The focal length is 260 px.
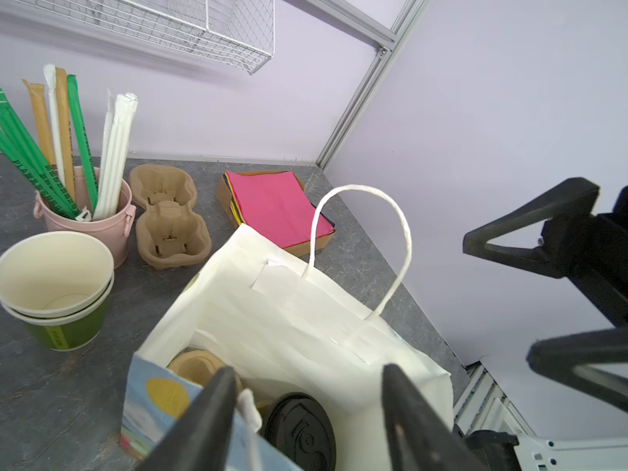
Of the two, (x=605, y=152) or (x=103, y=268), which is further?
(x=605, y=152)

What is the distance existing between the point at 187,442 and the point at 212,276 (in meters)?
0.149

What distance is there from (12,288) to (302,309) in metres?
0.272

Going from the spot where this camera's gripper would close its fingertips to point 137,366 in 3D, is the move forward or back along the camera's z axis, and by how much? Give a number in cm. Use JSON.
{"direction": "forward", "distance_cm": 3.9}

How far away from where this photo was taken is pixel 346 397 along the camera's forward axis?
0.285 m

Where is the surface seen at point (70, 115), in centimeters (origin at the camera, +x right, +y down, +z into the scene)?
(-29.1, -13.4, 30.1)

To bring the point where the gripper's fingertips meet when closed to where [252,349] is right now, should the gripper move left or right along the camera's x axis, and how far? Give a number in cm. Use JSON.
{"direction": "left", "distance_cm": 6.4}

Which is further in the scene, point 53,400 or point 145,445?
point 53,400

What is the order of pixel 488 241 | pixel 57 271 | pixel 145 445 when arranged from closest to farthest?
1. pixel 488 241
2. pixel 145 445
3. pixel 57 271

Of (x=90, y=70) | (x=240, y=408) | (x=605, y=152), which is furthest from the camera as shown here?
(x=605, y=152)

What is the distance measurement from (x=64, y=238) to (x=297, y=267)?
10.16 inches

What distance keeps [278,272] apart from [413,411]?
164mm

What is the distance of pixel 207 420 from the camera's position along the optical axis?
7.1 centimetres

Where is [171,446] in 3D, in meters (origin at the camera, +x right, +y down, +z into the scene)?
(-0.033, 0.046, 0.061)

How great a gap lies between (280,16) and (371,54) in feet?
1.004

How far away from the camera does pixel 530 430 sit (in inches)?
24.80

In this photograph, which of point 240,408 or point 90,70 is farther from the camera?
point 90,70

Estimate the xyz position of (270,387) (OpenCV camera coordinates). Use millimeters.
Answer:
(-54, 173, 323)

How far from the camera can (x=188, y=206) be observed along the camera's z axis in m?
0.470

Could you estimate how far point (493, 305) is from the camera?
0.651m

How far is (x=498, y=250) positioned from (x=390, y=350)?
114 millimetres

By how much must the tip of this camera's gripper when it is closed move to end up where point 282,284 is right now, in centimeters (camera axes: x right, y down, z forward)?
(-2.3, -1.0, 13.6)

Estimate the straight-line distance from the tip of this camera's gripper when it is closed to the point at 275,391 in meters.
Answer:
0.268

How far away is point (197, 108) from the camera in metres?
0.582

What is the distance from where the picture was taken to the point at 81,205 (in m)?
0.353

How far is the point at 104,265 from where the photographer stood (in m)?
0.285

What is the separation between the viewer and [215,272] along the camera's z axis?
20.4 centimetres
